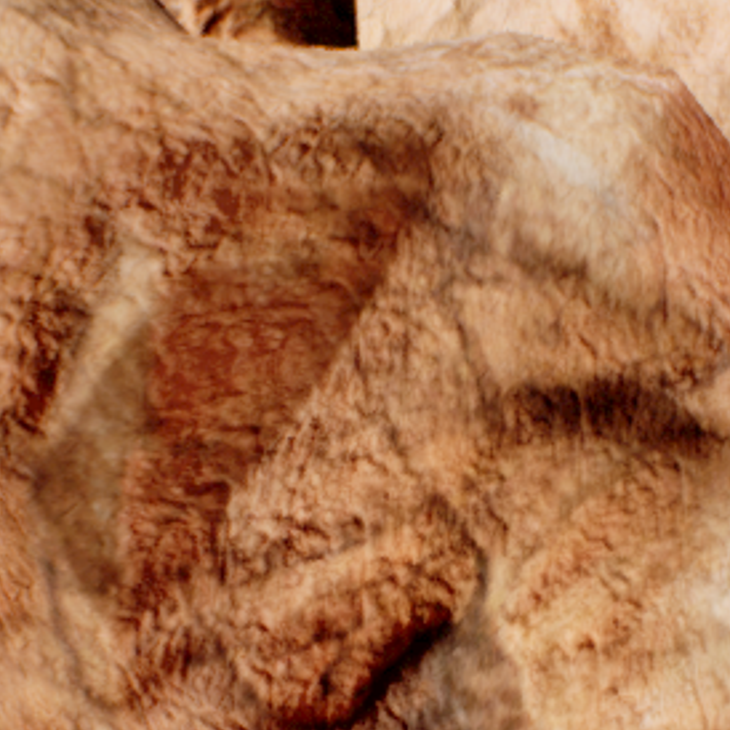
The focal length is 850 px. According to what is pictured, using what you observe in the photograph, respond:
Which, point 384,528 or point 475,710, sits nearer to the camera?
point 475,710

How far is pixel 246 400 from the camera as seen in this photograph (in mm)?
5611

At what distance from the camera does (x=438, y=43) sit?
21.5 feet

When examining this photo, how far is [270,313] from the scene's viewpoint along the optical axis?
5826 mm

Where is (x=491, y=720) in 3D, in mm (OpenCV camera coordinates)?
(756, 2148, 4811)

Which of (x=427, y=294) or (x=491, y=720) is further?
(x=427, y=294)

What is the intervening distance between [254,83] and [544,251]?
2212mm

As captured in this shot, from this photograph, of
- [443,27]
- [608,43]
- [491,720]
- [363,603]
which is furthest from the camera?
[443,27]

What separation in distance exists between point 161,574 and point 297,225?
240cm

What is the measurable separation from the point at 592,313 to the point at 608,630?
211cm

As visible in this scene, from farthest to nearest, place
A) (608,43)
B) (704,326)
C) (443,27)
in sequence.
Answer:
(443,27) → (608,43) → (704,326)

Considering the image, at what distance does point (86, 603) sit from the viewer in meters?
5.02

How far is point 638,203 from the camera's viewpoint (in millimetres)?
5749

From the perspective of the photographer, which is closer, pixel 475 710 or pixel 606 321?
pixel 475 710

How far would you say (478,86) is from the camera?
6079 millimetres

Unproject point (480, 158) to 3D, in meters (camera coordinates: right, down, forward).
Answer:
(0.79, -1.29, 5.95)

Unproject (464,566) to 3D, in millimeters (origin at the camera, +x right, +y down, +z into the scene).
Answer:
(631, 1270, 5223)

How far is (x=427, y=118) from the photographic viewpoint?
602cm

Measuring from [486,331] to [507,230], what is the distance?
0.68 m

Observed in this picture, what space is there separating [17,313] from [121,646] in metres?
1.98

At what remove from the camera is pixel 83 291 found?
5444mm

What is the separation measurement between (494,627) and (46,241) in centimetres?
347

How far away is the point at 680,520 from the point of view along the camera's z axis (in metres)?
5.40
